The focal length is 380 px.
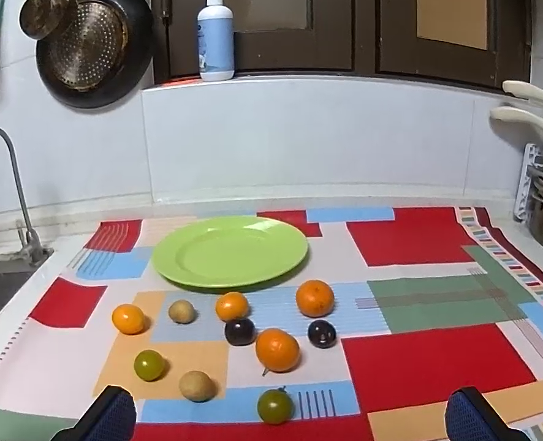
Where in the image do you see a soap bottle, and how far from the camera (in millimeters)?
(216,33), 565 millimeters

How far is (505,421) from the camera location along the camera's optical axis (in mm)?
239

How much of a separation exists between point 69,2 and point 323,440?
67.6cm

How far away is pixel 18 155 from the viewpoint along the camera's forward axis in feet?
2.023

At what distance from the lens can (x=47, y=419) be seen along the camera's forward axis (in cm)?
25.8

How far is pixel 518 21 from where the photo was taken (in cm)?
59.2

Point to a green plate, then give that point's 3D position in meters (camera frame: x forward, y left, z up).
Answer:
(231, 252), at (0.546, 0.057, -0.045)

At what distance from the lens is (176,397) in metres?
0.294

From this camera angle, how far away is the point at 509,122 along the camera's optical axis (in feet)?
2.007

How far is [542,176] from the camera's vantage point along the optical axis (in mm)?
560

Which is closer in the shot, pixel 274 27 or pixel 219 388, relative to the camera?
pixel 219 388

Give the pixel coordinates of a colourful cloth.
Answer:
[439,364]

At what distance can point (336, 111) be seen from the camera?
0.614m

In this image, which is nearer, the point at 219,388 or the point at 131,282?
the point at 219,388

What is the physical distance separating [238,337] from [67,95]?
50.6 cm

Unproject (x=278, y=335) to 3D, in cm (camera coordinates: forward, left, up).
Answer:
(31.7, -0.6, -10.0)

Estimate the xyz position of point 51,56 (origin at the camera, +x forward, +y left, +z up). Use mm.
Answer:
(516, 369, 290)

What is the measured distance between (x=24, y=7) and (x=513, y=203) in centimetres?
96.2

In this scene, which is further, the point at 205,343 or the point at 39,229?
the point at 39,229

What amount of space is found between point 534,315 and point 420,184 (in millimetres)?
346
